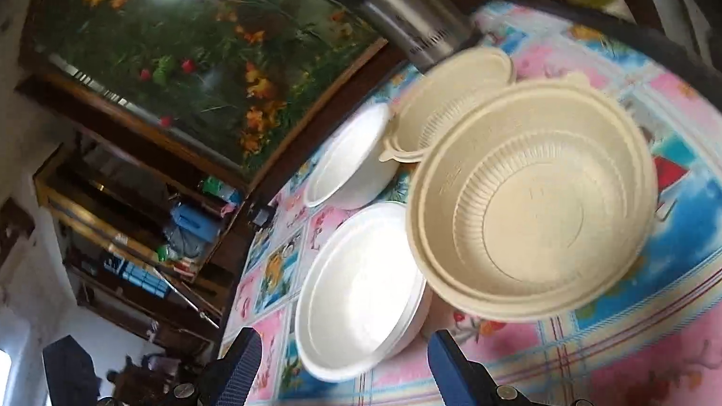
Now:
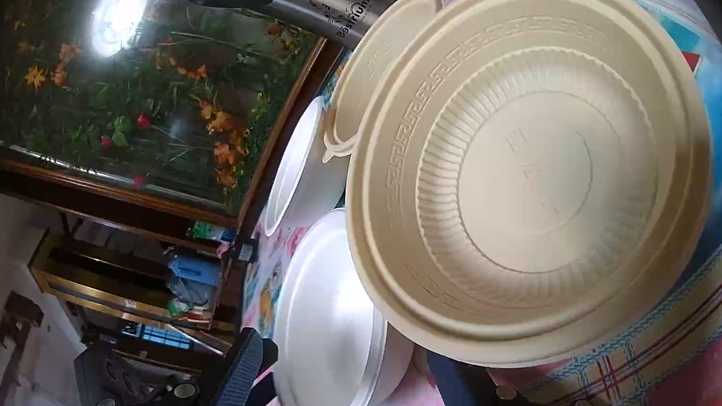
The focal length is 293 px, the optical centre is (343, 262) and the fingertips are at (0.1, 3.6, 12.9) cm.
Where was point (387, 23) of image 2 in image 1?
[462, 64]
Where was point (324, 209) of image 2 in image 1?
[365, 198]
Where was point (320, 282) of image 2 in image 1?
[350, 259]
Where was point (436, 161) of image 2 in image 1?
[475, 189]
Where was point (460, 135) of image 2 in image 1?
[497, 175]
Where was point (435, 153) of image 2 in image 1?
[476, 183]
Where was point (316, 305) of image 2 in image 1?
[342, 277]
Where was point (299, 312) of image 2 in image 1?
[326, 280]
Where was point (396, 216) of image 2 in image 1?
[440, 220]
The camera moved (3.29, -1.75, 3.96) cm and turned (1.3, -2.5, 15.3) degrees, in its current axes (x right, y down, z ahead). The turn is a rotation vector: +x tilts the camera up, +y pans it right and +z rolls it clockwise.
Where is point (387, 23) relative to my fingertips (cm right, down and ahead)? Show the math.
Same point in image 1: (462, 64)
Lens distortion: too large to triangulate
Depth ≈ 18.3 cm
Right of the camera ≈ 3.7 cm
Down from the camera ≈ -20.2 cm
Offset = (right, down, depth) − fingertips = (3.7, -20.2, 18.3) − (0.1, 3.6, 12.9) = (3.6, -23.8, 5.4) cm
Between the fingers? no
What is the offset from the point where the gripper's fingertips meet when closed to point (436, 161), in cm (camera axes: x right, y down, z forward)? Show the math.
Same point in image 1: (475, 189)
Lens distortion: too large to triangulate
Depth ≈ 12.8 cm
Right of the camera ≈ 4.4 cm
Down from the camera ≈ -4.8 cm
Offset = (right, down, depth) − fingertips = (4.4, -4.8, 12.8) − (0.1, 3.6, 12.9) = (4.3, -8.4, -0.1) cm
Between the fingers? no
